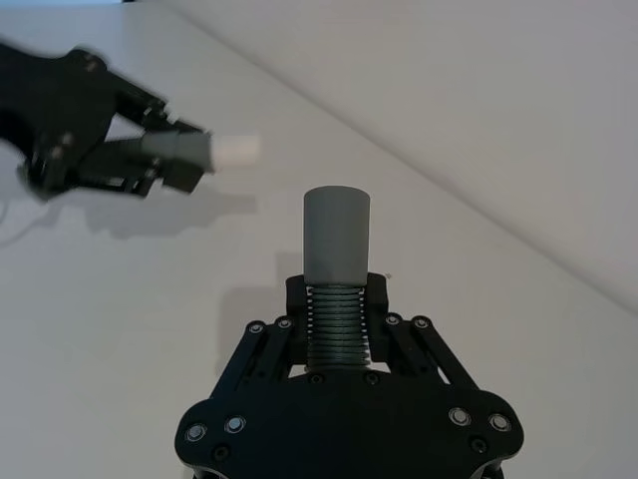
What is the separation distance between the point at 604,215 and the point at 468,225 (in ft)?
0.395

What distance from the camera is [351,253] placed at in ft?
0.529

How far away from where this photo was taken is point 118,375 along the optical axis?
10.30 inches

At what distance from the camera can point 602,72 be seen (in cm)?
29.4

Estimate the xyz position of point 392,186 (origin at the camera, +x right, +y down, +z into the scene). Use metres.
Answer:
(0.072, -0.053, 0.394)

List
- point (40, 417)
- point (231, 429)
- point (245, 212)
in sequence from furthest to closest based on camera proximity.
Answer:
1. point (245, 212)
2. point (40, 417)
3. point (231, 429)

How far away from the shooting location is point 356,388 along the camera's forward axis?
0.114m

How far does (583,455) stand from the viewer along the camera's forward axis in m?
0.254

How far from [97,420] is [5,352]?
86 mm

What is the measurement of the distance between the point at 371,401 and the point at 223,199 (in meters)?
0.281

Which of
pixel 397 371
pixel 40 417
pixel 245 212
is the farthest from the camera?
pixel 245 212

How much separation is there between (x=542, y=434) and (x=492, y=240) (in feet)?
0.540

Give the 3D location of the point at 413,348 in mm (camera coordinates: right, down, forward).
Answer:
(33, 40, 142)

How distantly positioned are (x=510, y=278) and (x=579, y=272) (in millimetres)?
74

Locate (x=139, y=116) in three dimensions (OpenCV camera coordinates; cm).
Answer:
(-10.2, -6.9, 21.8)

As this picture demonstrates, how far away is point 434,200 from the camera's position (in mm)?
387

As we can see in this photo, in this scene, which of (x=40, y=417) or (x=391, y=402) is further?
(x=40, y=417)

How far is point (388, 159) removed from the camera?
421mm

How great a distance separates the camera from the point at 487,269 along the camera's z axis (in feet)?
1.110

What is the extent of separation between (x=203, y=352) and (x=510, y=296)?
0.246 m

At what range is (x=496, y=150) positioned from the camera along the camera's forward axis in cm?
38.4

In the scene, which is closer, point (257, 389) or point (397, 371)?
point (257, 389)

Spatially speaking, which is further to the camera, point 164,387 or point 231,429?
point 164,387
